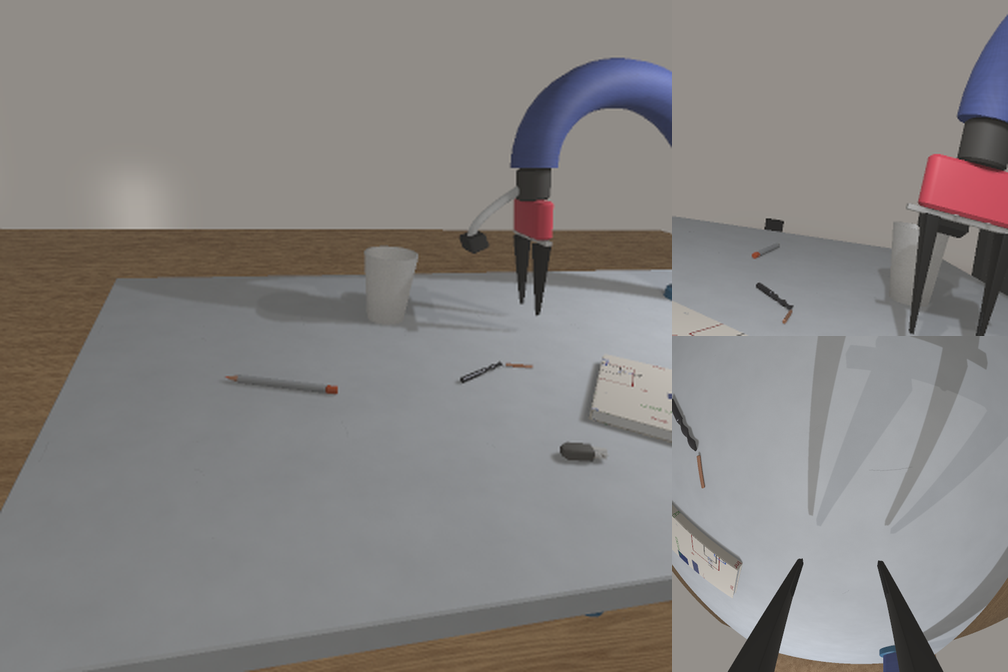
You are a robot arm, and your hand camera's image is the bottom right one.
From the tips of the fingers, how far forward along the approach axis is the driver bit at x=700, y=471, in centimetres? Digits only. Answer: 2.7
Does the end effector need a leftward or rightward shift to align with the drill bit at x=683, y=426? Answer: left
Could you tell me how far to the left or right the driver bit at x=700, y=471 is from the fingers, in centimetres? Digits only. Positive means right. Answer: -15.4
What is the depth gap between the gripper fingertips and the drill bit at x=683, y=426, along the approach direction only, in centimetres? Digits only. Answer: 1.9
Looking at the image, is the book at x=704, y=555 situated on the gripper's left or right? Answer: left
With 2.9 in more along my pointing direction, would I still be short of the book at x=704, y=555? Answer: no
